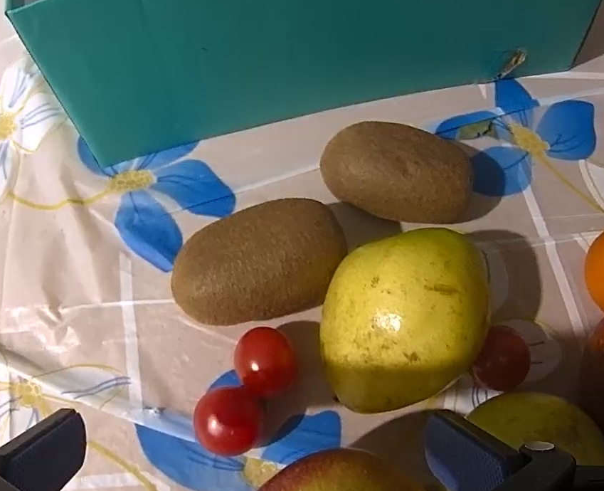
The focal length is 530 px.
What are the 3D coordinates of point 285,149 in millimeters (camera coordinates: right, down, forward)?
(-8, -48, 263)

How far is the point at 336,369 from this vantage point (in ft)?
0.61

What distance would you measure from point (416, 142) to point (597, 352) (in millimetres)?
112

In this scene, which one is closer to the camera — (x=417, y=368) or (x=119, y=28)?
(x=417, y=368)

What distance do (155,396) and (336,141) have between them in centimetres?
13.3

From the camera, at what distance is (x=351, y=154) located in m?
0.22

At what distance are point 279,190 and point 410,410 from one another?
117mm

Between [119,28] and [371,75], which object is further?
[371,75]

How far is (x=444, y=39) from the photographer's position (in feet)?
0.79

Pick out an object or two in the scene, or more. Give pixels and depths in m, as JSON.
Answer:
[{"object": "teal box", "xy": [324, 23], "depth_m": 0.215}, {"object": "yellow-green pear", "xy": [402, 321], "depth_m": 0.168}]

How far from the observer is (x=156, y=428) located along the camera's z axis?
202 mm

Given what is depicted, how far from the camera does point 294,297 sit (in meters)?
0.20

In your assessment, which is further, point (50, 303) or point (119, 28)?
point (50, 303)

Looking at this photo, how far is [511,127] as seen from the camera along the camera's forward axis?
0.874ft

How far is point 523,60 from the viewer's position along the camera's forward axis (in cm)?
26.9

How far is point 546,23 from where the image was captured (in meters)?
0.24

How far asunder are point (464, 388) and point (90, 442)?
0.16 metres

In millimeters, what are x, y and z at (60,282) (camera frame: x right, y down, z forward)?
(-114, 16, 234)
